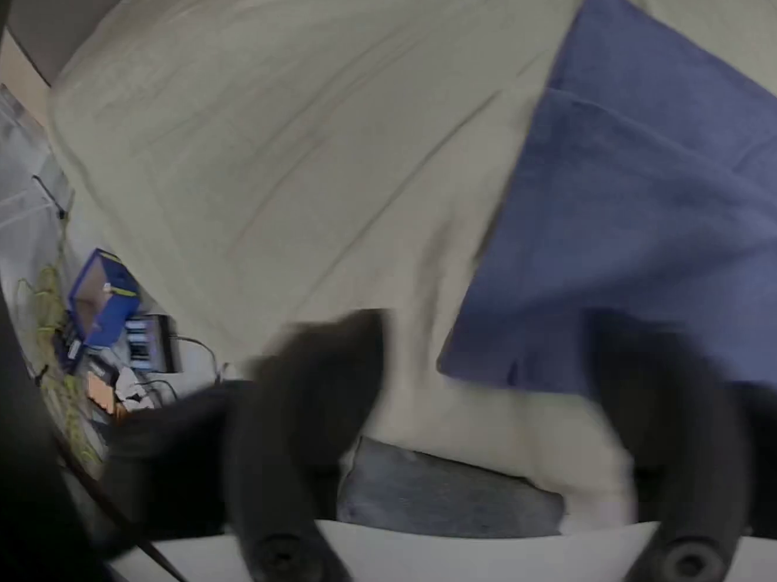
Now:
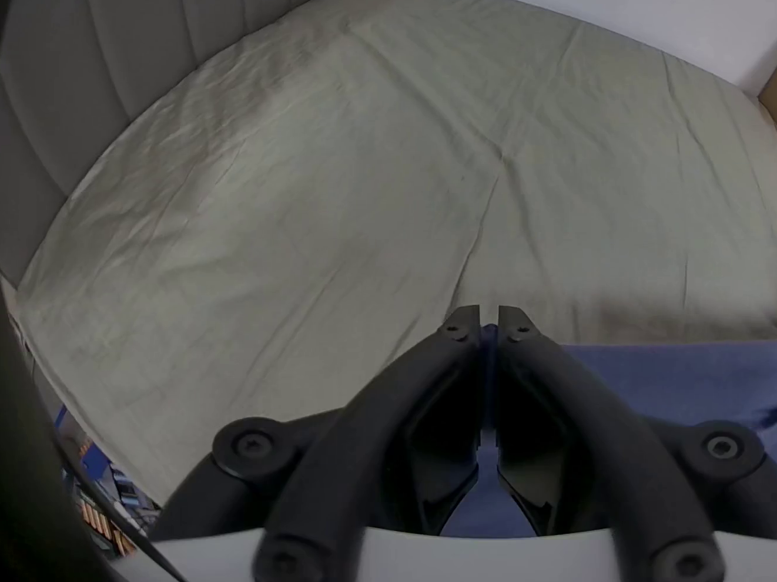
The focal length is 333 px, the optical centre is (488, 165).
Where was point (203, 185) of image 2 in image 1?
out of view
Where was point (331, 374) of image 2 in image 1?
[439, 83]
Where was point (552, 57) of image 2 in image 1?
out of view
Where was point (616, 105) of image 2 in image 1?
out of view
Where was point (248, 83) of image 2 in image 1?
out of view
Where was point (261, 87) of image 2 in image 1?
out of view
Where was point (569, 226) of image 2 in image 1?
[682, 28]
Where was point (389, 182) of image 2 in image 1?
out of view
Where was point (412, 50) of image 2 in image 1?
out of view
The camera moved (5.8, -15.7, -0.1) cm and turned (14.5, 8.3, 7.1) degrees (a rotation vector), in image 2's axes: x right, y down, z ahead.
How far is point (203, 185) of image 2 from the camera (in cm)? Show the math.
Same point in image 1: out of view, so can't triangulate
Depth by eye ≈ 28.7 cm
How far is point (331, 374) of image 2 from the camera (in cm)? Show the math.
Same point in image 1: (439, 83)
Lens distortion: too large to triangulate
Depth by eye ≈ 20.8 cm
